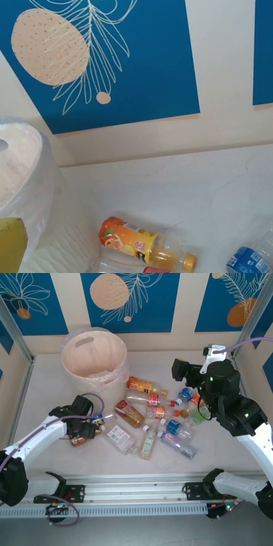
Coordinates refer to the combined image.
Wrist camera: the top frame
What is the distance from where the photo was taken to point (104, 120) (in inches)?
26.88

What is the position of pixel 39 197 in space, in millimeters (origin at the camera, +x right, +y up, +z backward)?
(-133, -84, -351)

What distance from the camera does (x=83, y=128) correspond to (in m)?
0.71

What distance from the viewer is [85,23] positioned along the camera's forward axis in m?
0.52

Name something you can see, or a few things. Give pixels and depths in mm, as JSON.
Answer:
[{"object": "orange juice bottle", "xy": [142, 241], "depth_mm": 484}]

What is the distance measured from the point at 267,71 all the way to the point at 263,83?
0.03 metres

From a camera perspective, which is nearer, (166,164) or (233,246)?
(233,246)

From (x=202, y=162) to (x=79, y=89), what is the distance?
368 mm

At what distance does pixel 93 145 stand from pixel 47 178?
37.8 cm

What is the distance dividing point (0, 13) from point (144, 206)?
0.52 metres

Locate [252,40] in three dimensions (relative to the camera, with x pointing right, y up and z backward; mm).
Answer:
(232, 192, -500)

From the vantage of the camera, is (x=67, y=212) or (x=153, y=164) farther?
(x=153, y=164)

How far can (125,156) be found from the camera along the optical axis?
2.506 ft

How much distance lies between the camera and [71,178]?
30.13 inches

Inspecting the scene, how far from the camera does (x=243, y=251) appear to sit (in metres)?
0.42

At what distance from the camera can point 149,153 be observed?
742 mm

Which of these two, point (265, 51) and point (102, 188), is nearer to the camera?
point (265, 51)

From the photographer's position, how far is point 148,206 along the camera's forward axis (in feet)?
2.01
